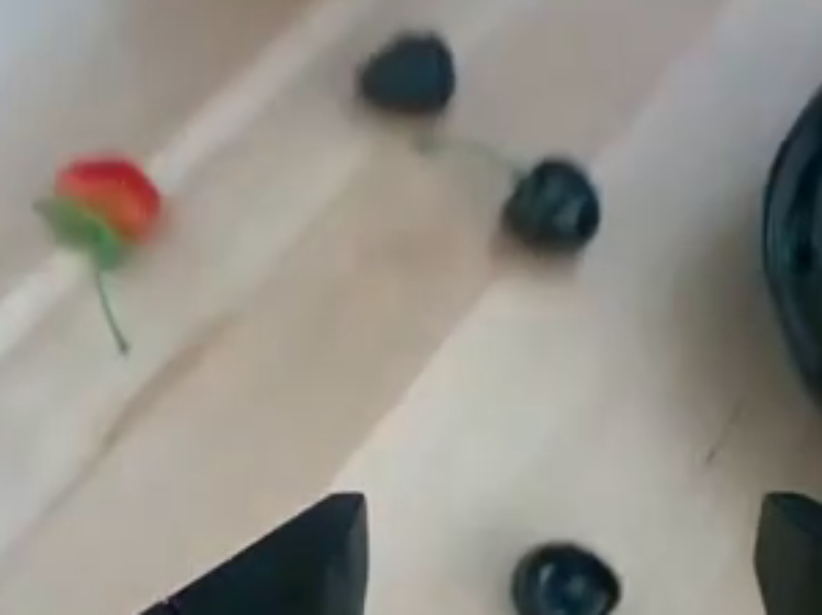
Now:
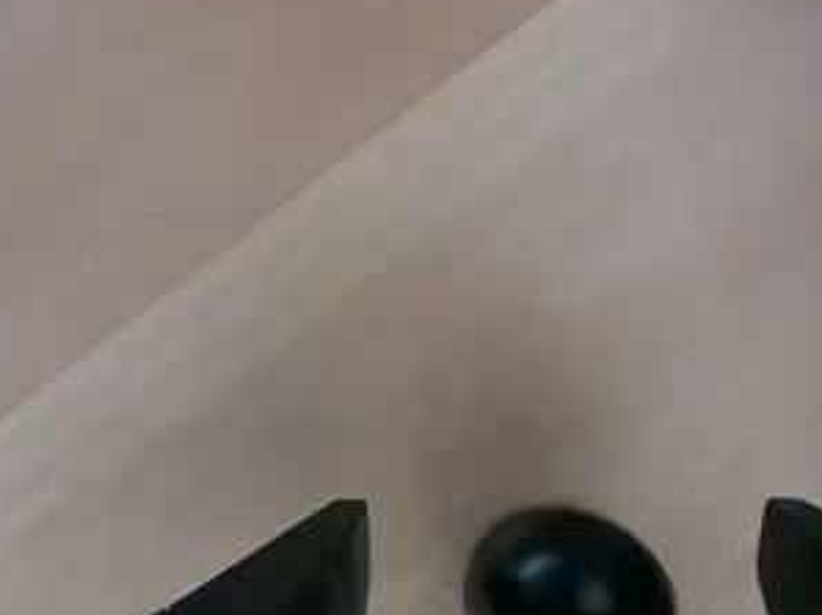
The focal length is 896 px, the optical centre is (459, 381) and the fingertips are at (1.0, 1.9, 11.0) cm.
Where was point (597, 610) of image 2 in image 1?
[576, 592]
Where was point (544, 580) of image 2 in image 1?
[540, 575]
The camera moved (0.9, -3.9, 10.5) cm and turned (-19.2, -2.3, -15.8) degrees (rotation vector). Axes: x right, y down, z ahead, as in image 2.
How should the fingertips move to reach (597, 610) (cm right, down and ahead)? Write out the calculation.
Match in image 1: (576, 592)
Lens distortion: small
Corrected for the turn = (576, 592) rotated by (19.2, 2.3, 15.8) degrees = (589, 320)
Disparity in y = 320 - 610 = -290 px
Pixels from centre = 320 - 381 = -61 px
Depth = (focal length * move down - pixels from centre * move ahead) / disparity = (896 * (-3.9) - (-61) * 10.5) / (-290) = (-3494.4 - (-640.5)) / (-290) = -2853.9 / (-290) = 9.8 cm
Right of the camera = (x - centre x) * depth / focal length = (597 - 459) * 9.8 / 896 = 1.5 cm
Down from the camera = (y - centre y) * depth / focal length = (610 - 381) * 9.8 / 896 = 2.5 cm
Offset = (right, down, depth) - fingertips = (1.5, 2.5, 9.8) - (1.0, 1.9, 11.0) = (0.5, 0.6, -1.2) cm
Would the fingertips close on that exact spot? yes
